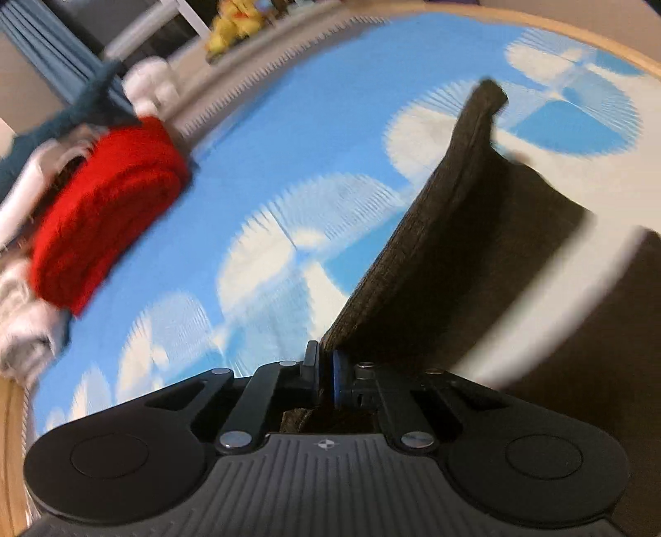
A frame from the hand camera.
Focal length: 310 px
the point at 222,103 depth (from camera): 0.99 meters.
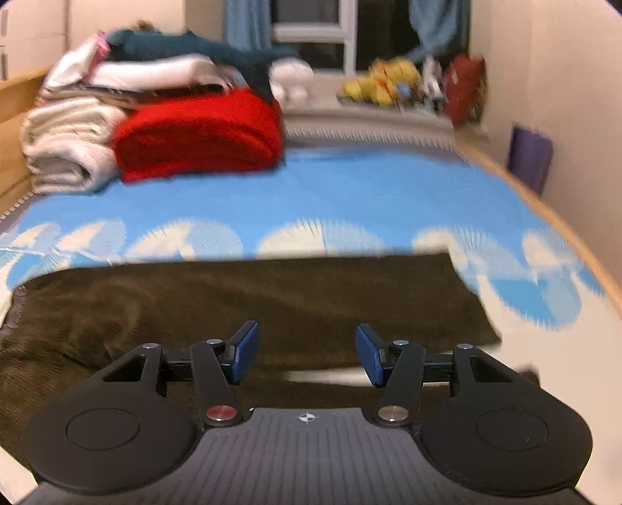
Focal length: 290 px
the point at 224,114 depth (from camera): 0.78 meters.
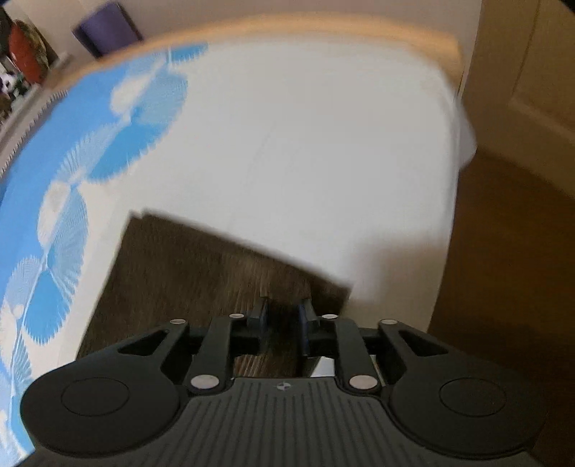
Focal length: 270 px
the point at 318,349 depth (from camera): 0.09 meters.
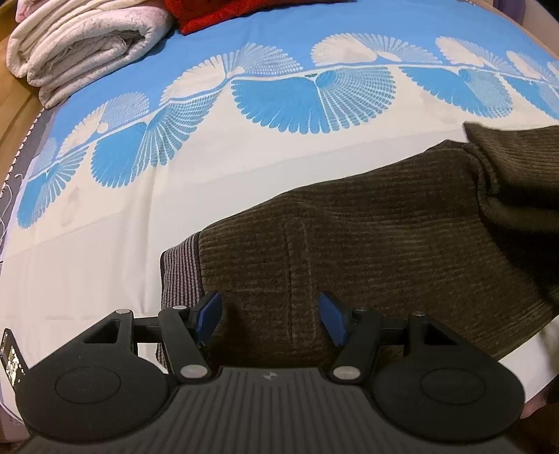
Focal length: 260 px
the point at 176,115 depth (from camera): 0.39 meters.
